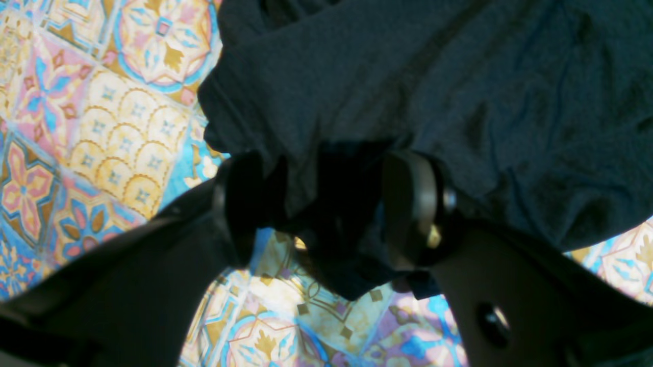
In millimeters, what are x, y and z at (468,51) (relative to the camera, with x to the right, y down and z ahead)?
(75, -74, 152)

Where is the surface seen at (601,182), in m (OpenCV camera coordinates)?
(0.144, -0.002, 0.146)

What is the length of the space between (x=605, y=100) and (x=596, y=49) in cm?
2.7

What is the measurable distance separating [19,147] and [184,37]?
0.186 metres

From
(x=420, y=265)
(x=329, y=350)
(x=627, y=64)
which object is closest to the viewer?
(x=420, y=265)

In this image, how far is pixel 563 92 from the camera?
0.483 ft

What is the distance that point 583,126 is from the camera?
0.483 feet

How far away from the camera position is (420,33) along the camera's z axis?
0.155 m

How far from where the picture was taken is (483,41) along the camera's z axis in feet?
0.492

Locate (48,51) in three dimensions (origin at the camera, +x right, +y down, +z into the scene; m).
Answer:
(-0.231, -0.110, 0.221)

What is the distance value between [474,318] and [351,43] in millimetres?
146

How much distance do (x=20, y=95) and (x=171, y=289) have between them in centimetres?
29.7

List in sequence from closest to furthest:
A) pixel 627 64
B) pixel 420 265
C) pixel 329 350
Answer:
pixel 420 265, pixel 627 64, pixel 329 350

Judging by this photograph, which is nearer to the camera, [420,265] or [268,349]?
[420,265]

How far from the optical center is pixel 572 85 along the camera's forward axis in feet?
0.479

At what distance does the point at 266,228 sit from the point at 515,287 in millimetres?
159

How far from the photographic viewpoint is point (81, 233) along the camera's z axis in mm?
226

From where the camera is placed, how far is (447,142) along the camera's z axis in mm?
159

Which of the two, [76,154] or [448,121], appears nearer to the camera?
[448,121]

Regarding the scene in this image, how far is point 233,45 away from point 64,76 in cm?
17.3

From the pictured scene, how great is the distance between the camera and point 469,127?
15.6cm

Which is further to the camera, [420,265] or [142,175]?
[142,175]

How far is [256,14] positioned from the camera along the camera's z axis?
0.161m
